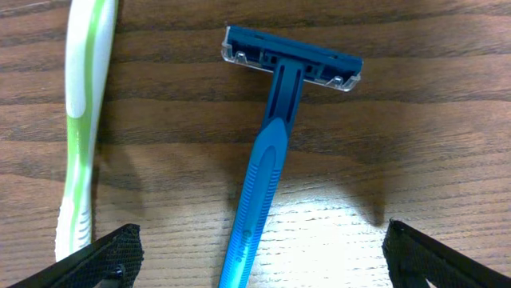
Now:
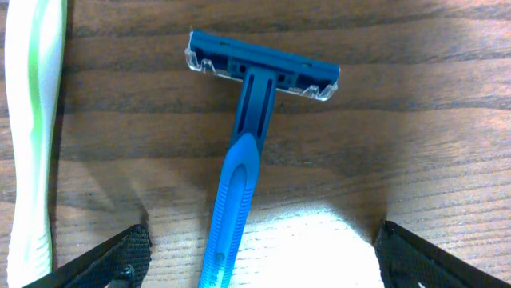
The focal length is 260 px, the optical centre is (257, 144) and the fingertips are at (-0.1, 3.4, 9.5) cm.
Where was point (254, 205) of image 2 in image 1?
[279, 189]
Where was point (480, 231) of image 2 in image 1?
[494, 221]
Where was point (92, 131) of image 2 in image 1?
[132, 117]
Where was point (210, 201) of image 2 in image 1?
[237, 184]
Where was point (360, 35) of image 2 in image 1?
[382, 30]
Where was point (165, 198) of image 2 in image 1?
[196, 181]
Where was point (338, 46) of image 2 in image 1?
[361, 41]
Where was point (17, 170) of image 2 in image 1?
[69, 150]
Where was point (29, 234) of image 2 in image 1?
[74, 210]
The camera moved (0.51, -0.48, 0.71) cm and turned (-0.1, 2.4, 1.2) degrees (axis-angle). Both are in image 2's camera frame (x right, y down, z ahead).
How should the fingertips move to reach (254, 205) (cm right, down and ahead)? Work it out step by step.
In image 1: (279, 189)
Lens distortion: small
Corrected for the turn = (279, 189) rotated by (0.1, -2.4, -1.2) degrees = (269, 188)
Parallax in y = 188 - 205 = -17 px
Pixels from centre = 188 - 144 = 44 px
Depth = (focal length * move down - pixels from centre * move ahead) / parallax = (260 * (-0.48) - 44 * 0.71) / (-17) = (-124.8 - 31.24) / (-17) = -156.04 / (-17) = 9.2 cm
Right of the camera = (x - centre x) * depth / focal length = (254 - 257) * 9.2 / 260 = -0.1 cm
Down from the camera = (y - centre y) * depth / focal length = (205 - 144) * 9.2 / 260 = 2.2 cm
Offset = (right, down, depth) - fingertips = (-0.1, 2.2, 9.2) - (-0.1, 3.4, 9.5) = (0.0, -1.2, -0.3) cm
Between the fingers? maybe
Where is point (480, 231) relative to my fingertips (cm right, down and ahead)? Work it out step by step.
In image 1: (494, 221)
Lens distortion: small
Corrected for the turn = (494, 221) rotated by (0.1, -2.4, -1.2) degrees = (476, 213)
Parallax in y = 213 - 231 = -18 px
Pixels from centre = 213 - 144 = 69 px
Depth = (focal length * move down - pixels from centre * move ahead) / parallax = (260 * (-0.48) - 69 * 0.71) / (-18) = (-124.8 - 48.99) / (-18) = -173.79 / (-18) = 9.7 cm
Right of the camera = (x - centre x) * depth / focal length = (480 - 257) * 9.7 / 260 = 8.3 cm
Down from the camera = (y - centre y) * depth / focal length = (231 - 144) * 9.7 / 260 = 3.2 cm
Offset = (right, down, depth) - fingertips = (8.3, 3.2, 9.7) - (-0.1, 3.4, 9.5) = (8.4, -0.2, 0.2) cm
Between the fingers? no
